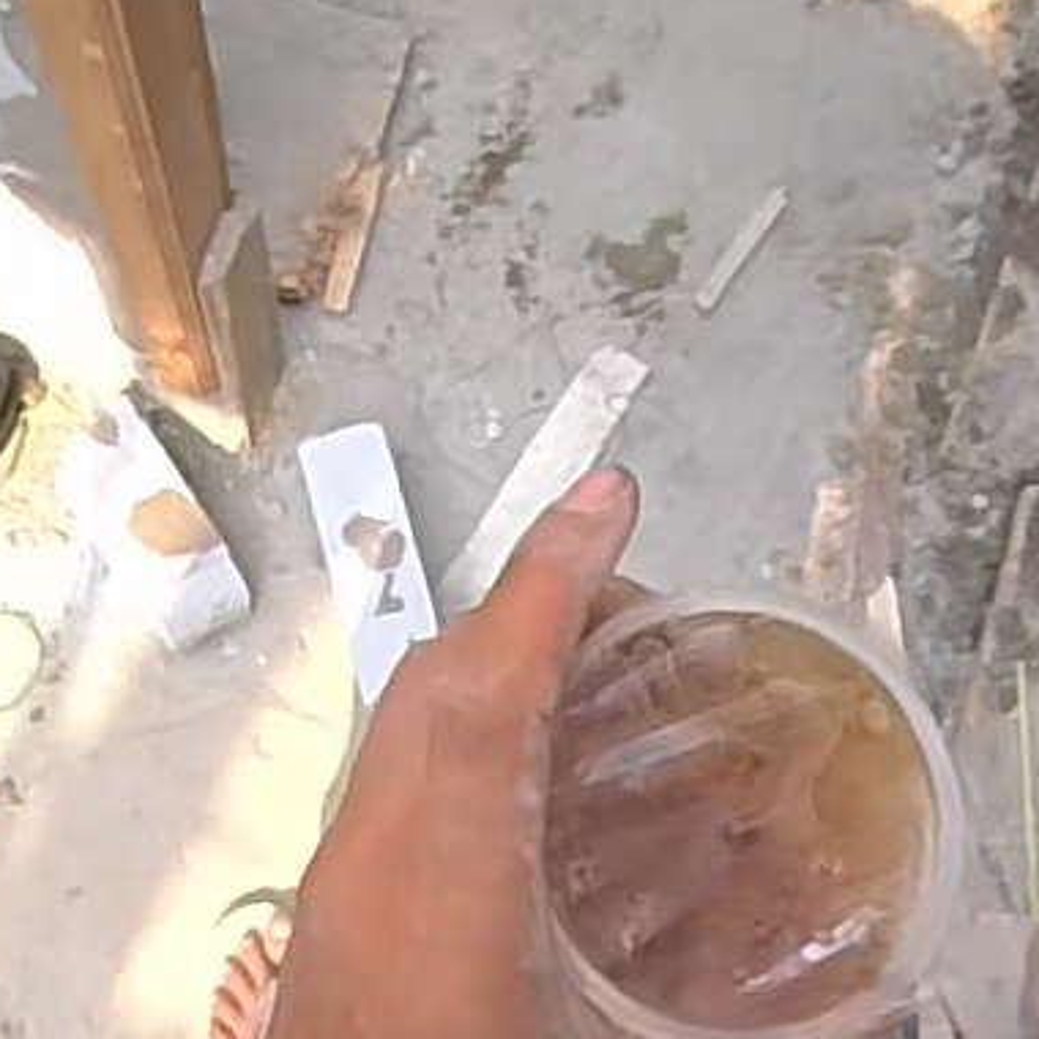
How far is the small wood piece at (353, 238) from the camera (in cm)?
148.1
